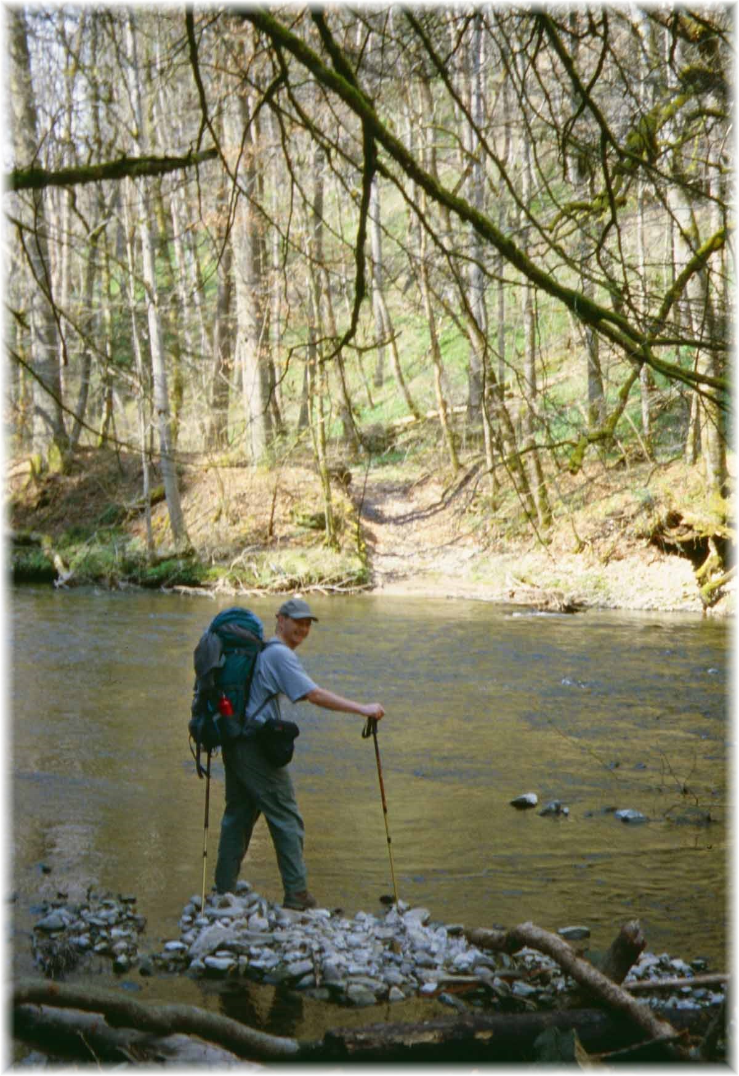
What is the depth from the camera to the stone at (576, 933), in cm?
611.7
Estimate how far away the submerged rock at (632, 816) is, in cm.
846.1
